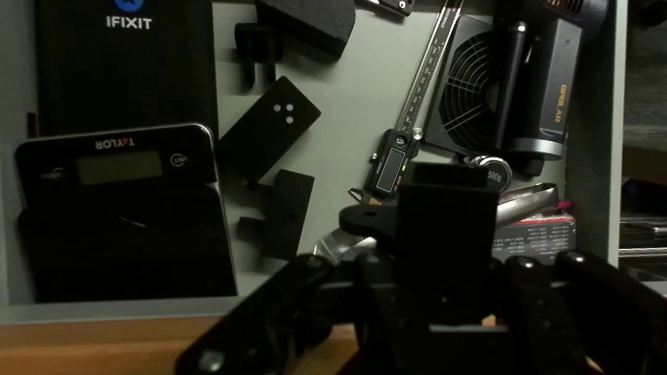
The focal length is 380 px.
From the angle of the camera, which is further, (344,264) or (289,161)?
(289,161)

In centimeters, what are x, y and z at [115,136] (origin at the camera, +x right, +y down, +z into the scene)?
(-17.6, -4.2, 30.6)

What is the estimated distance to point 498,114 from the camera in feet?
1.14

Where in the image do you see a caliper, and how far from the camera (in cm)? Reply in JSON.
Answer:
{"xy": [392, 166], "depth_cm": 36.0}

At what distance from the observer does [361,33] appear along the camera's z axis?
36.3cm

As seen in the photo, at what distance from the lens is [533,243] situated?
36.3cm

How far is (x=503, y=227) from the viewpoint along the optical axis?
358 millimetres

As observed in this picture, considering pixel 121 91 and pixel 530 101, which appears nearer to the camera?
pixel 121 91

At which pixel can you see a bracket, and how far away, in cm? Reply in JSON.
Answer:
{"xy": [291, 208], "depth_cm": 33.3}

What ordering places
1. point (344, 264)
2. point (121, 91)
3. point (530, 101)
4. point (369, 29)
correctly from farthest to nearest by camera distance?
point (369, 29), point (530, 101), point (121, 91), point (344, 264)

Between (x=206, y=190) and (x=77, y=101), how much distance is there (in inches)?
4.84

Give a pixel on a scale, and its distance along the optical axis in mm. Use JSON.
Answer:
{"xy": [120, 166], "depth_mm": 309}

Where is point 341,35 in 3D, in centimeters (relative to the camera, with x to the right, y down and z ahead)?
(0.5, -12.7, 31.5)

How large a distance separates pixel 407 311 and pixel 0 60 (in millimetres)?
350

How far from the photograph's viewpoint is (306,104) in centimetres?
31.8

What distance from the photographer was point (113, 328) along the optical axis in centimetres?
22.1

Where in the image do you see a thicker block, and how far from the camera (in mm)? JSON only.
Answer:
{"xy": [318, 21], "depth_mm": 312}

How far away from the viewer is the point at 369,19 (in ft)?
1.19

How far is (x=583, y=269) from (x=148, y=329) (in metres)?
0.22

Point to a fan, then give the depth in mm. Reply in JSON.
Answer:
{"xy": [466, 89], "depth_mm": 369}

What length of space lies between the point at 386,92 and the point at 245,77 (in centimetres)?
13.4

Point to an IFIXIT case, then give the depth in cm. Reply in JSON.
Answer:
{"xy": [125, 77], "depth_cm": 31.1}

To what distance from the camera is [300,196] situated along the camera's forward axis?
33.3 centimetres
